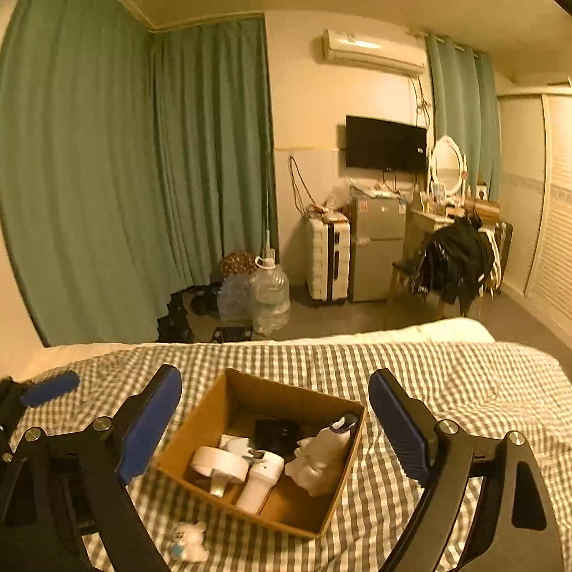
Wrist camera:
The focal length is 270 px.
(1) If the image were rotated by two quarter turns, would the cardboard box seen at [188, 423] sit on the left or right?
Solution: right
(2) Does the part of the cardboard box seen at [188, 423] lie within pixel columns 0 to width / 2?
Solution: yes
(3) If the camera panned right, would the small fridge seen at [377, 247]'s distance from the centre of the view grow?
Solution: no
